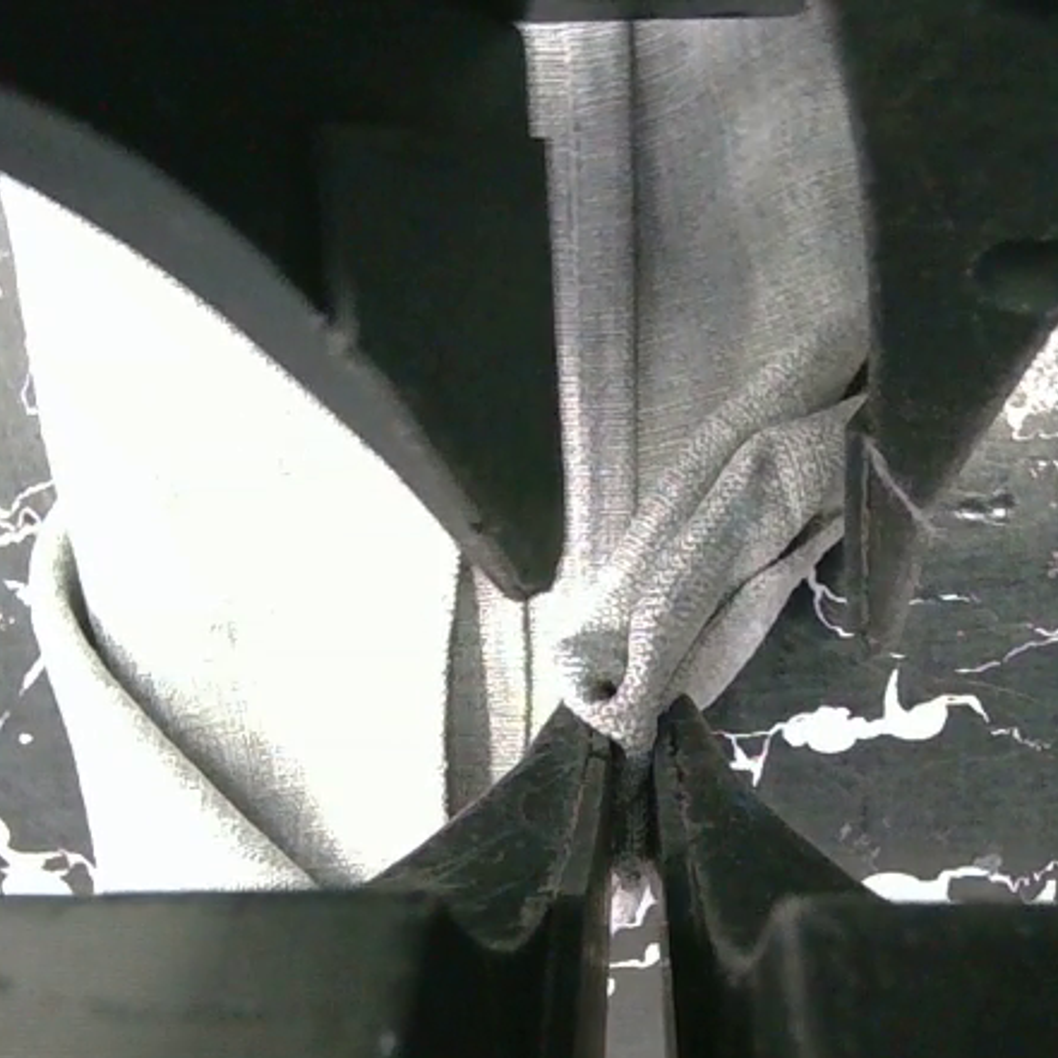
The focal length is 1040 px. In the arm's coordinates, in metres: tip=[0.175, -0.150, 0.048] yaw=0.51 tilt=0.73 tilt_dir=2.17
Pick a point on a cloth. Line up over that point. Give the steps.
Cloth: pixel (305, 694)
Where the gripper would land: (652, 653)
Error right in the image ≈ -0.060 m
Error up in the image ≈ -0.007 m
Image right, in the arm's axes = (cos(yaw), sin(yaw)) = (cos(0.51), sin(0.51)) = (0.873, 0.488)
Image up, in the arm's axes = (-sin(yaw), cos(yaw)) = (-0.488, 0.873)
Move = error right * image right + error up * image up = -0.060 * (0.873, 0.488) + (-0.007) * (-0.488, 0.873) = (-0.049, -0.035) m
Goal = tip + move = (0.175, -0.150) + (-0.049, -0.035) = (0.126, -0.185) m
Length of the move = sqrt((-0.049)^2 + (-0.035)^2) = 0.060 m
Lined up before the move (within 0.02 m)? 0.060 >= 0.02, so no
